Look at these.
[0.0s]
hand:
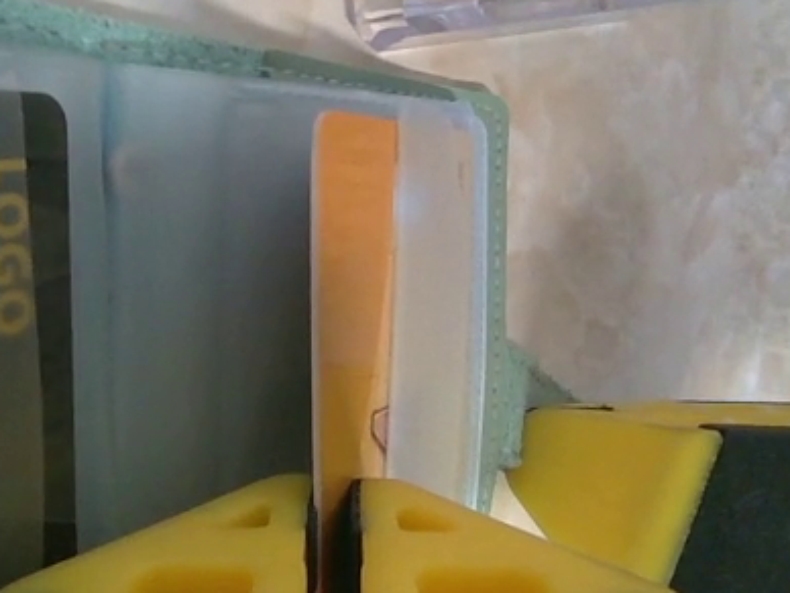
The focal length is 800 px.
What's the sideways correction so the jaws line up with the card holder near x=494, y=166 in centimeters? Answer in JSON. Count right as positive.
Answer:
{"right_cm": 2.7}
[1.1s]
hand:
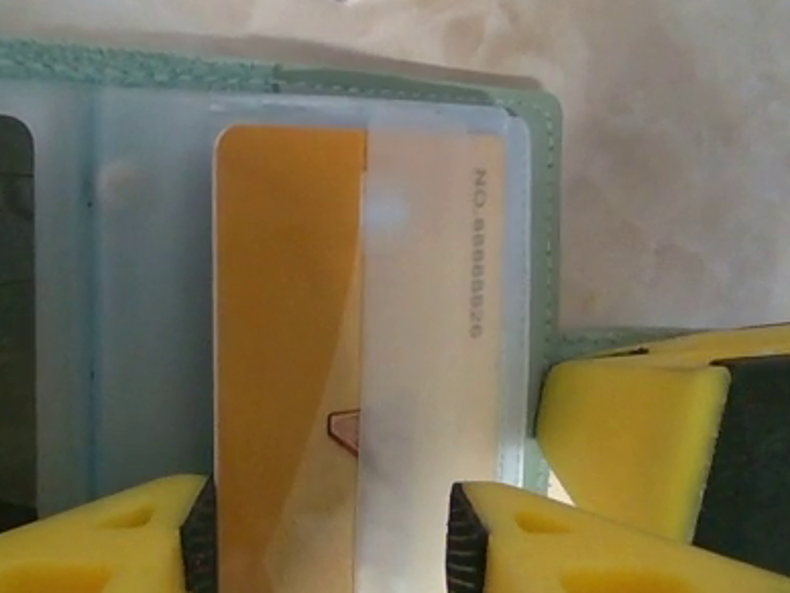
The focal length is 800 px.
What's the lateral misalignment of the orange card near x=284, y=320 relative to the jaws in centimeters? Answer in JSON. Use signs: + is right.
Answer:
{"right_cm": -0.6}
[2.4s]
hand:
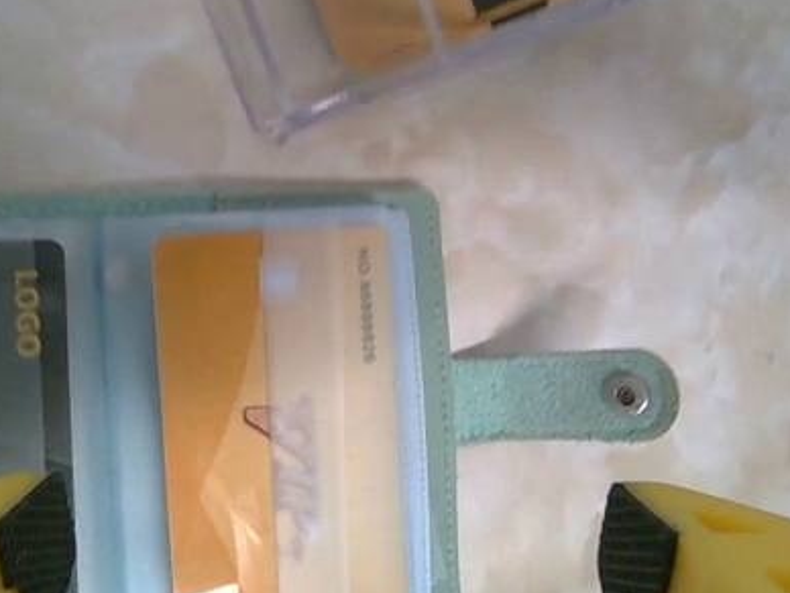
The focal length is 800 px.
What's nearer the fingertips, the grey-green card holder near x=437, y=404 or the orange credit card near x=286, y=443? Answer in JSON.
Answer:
{"estimate": "orange credit card"}
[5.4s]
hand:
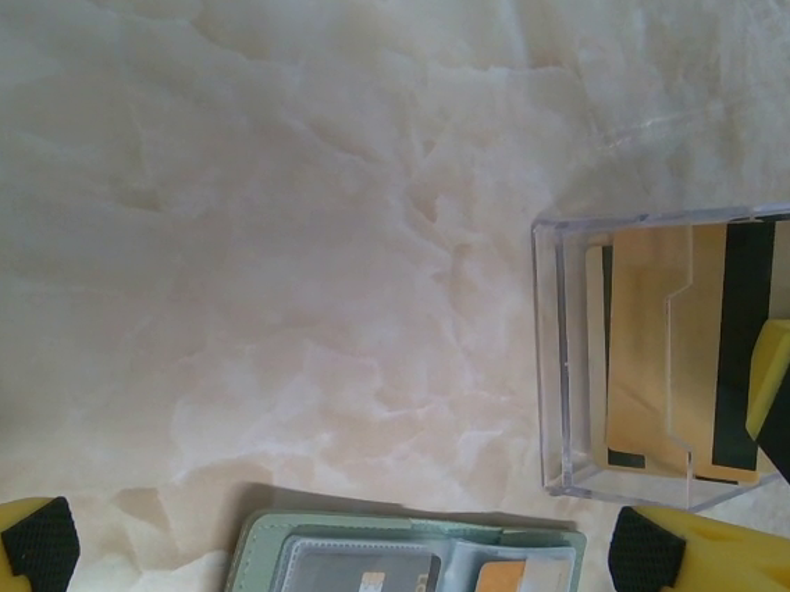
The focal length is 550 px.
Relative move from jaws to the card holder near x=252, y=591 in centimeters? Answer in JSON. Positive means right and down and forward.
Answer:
{"right_cm": -2.3, "down_cm": 4.7, "forward_cm": 2.4}
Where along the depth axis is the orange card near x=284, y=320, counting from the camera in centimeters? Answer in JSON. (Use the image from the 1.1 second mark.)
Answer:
{"estimate_cm": 9.2}
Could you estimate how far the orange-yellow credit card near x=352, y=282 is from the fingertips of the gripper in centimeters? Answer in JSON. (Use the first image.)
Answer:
{"estimate_cm": 2.8}
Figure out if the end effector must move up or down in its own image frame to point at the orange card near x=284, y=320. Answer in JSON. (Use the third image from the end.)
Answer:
{"estimate": "up"}
